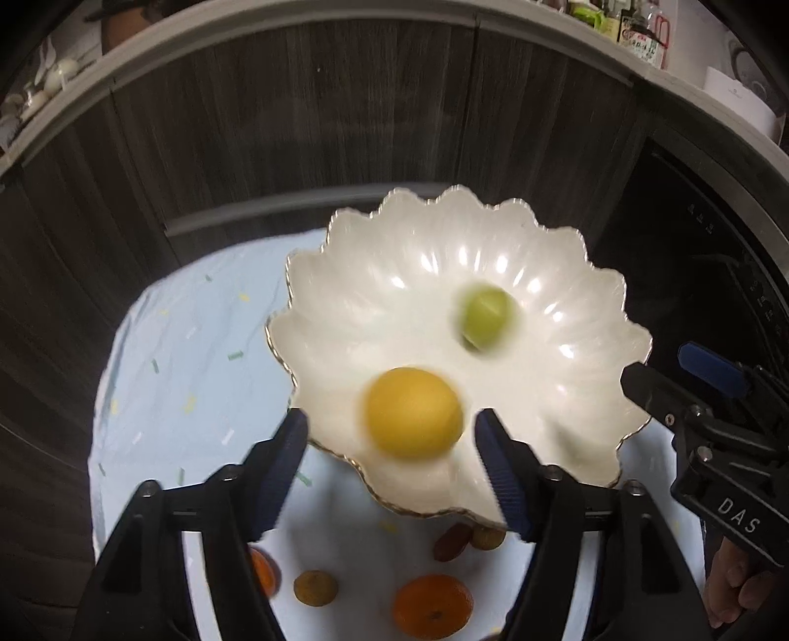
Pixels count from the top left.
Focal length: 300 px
is the white scalloped bowl at pixel x=567, y=276 left or right of the yellow citrus fruit at pixel x=413, y=412 in this picture?
Answer:
right
Would the green apple at pixel x=486, y=313 be narrow enough to fit between fingers spread 50 millimetres apart?
Answer:
Yes
Which is it for the white scalloped bowl at pixel x=567, y=276 to reach the yellow citrus fruit at pixel x=413, y=412: farther from the camera, or closer to it?
Answer:
closer
Is the white scalloped bowl at pixel x=567, y=276 found to the left or right of the small brown fruit at pixel x=316, y=587 in this wrist-cam image?
Answer:
right
When the small brown fruit at pixel x=316, y=587 is moved to the white scalloped bowl at pixel x=567, y=276, is the motion up or down in the image?
Answer:
up
If someone dragged the small brown fruit at pixel x=316, y=587 to the white scalloped bowl at pixel x=567, y=276, would that drag bring the object closer to the camera or farther from it?
Answer:
farther
Answer down or up: on screen, which way is the yellow citrus fruit at pixel x=413, y=412 from the white scalloped bowl at pixel x=567, y=276?
Answer:
down
